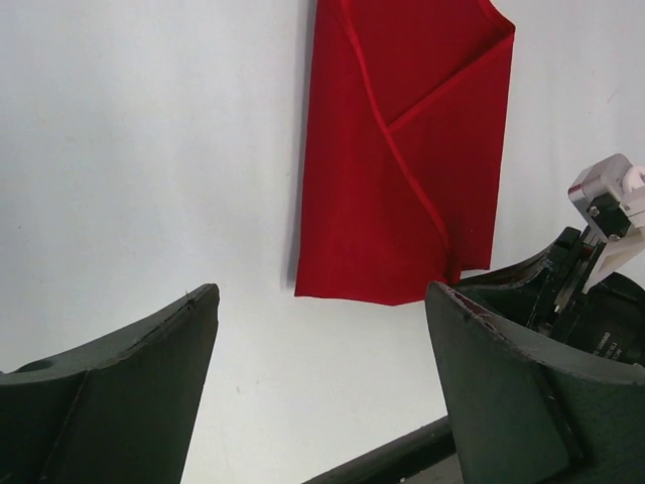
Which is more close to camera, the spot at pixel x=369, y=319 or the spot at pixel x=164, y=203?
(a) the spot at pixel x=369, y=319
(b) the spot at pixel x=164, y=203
(b)
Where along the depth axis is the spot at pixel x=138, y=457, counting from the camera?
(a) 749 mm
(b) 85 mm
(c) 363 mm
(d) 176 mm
(b)
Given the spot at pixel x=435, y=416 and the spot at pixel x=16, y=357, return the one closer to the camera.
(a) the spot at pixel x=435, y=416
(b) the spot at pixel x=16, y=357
(b)
